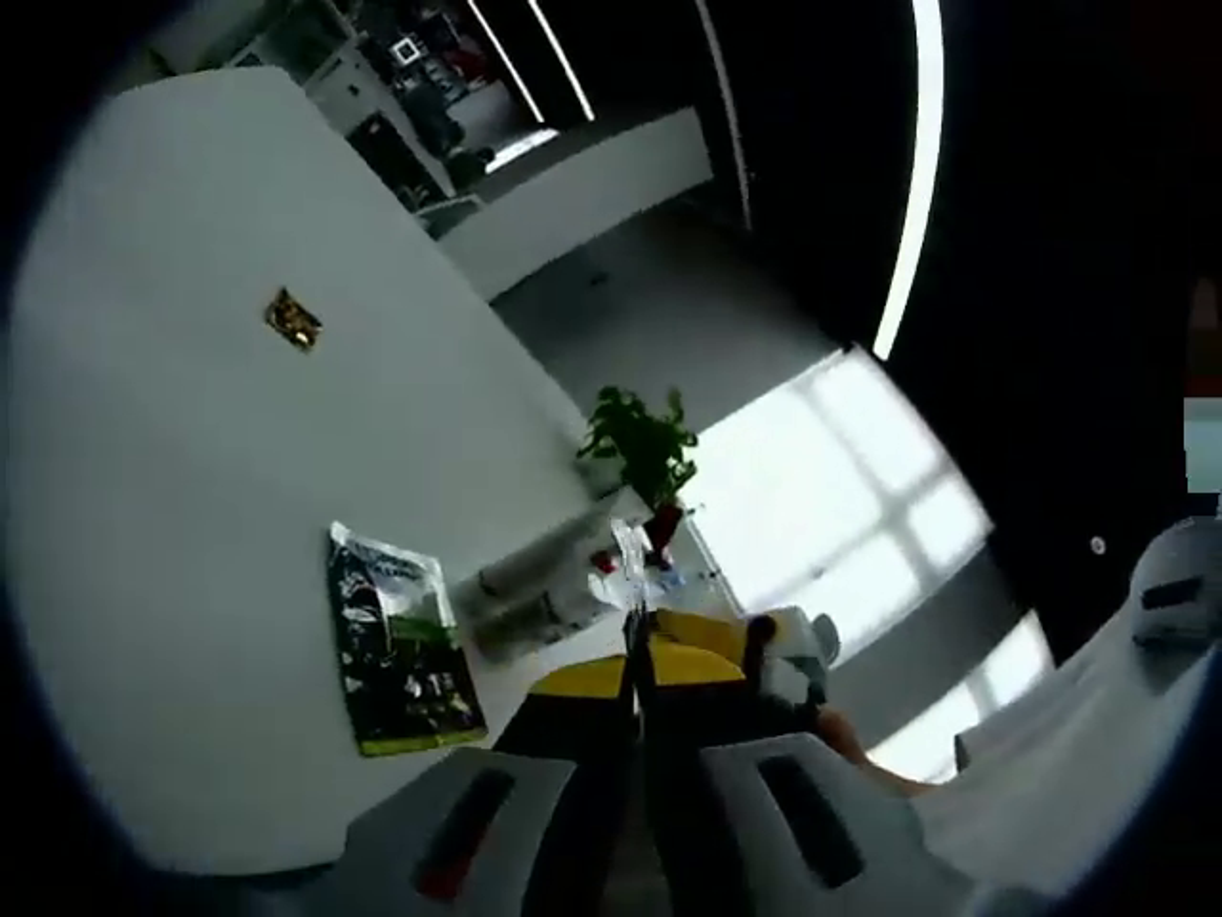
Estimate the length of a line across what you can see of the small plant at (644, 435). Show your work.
Real span ≈ 37.0 cm
Edge pixels: (598, 403), (695, 471)
Span in the image = √((695 − 598)² + (471 − 403)²) = 118 px
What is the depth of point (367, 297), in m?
0.443
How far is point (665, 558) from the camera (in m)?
1.188
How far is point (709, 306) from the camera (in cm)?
302.3
